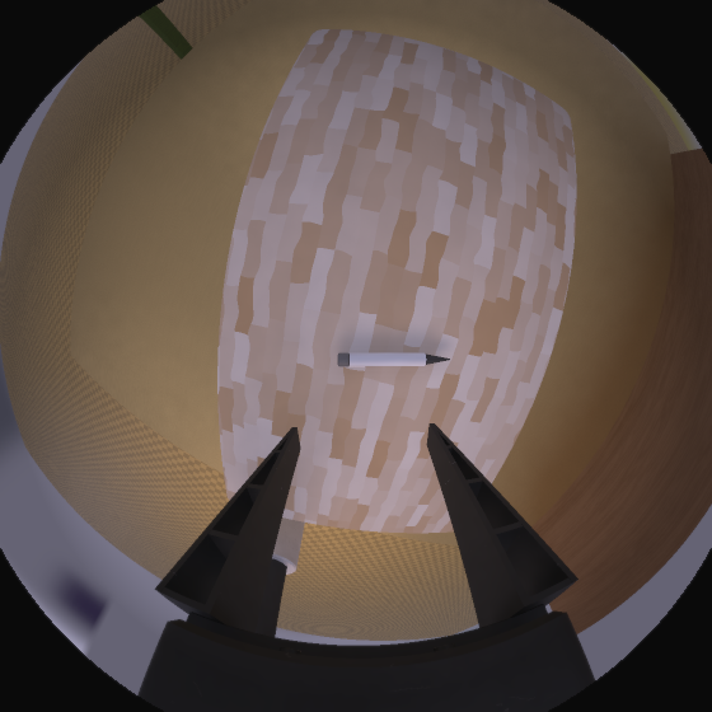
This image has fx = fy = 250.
end effector lateral offset to the marker: right 2.2 cm
the point at (230, 357) from fingertips, gripper axes: left 12.8 cm, up 2.7 cm, forward 8.3 cm
axial distance tip to the marker: 7.4 cm
